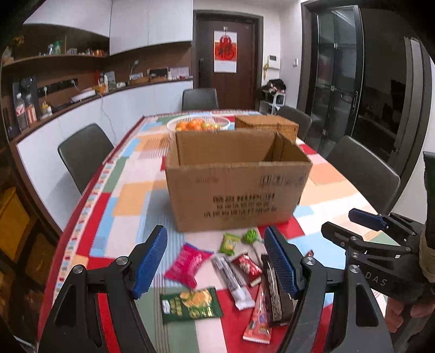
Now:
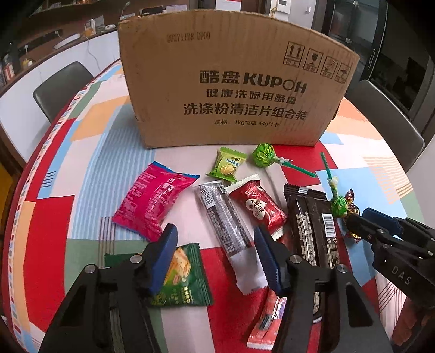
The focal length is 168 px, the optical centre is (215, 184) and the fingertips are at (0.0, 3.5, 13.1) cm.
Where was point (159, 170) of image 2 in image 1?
[192, 249]
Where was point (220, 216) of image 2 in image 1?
[226, 272]
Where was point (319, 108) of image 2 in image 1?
[285, 203]
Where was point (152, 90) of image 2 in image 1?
[186, 206]
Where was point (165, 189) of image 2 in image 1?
[197, 260]
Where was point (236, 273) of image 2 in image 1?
[235, 300]
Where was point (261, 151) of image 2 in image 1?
[249, 234]
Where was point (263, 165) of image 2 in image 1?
[250, 242]
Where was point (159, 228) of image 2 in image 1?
[195, 280]
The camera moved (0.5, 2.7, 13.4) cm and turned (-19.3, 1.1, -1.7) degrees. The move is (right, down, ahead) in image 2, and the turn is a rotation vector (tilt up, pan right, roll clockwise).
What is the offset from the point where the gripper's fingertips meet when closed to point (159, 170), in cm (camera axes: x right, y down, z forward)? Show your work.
Match in image 1: (192, 249)
Lens distortion: small
Without the rotation = (192, 249) rotated by (19.3, -1.1, 1.7) degrees = (189, 189)
Disparity in x = 189 - 159 = 30 px
Pixels from centre = 189 - 215 = -26 px
Depth = (focal length * move right - pixels from centre * move ahead) / disparity = (168 * 0.5 - (-26) * 13.4) / 30 = (84 - (-348.4)) / 30 = 432.4 / 30 = 14.4 cm
Right of the camera ~ -5.0 cm
Down from the camera ~ -1.2 cm
Offset = (right, down, depth) - fingertips = (-5.0, -1.2, 14.4) - (0.0, 3.5, 13.1) = (-5.0, -4.7, 1.3) cm
Is that point where the fingertips would close? no
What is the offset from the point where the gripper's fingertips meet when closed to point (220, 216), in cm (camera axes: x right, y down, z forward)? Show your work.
Match in image 1: (226, 272)
Lens distortion: too large to triangulate
Depth by eye ~ 13.5 cm
Right of the camera = (x - centre x) * depth / focal length = (220 - 215) * 13.5 / 168 = 0.4 cm
Down from the camera = (y - centre y) * depth / focal length = (216 - 184) * 13.5 / 168 = 2.6 cm
Offset = (right, down, depth) - fingertips = (0.4, 2.6, 13.5) - (0.0, 3.5, 13.1) = (0.4, -0.9, 0.4) cm
Is that point where the fingertips would close? maybe
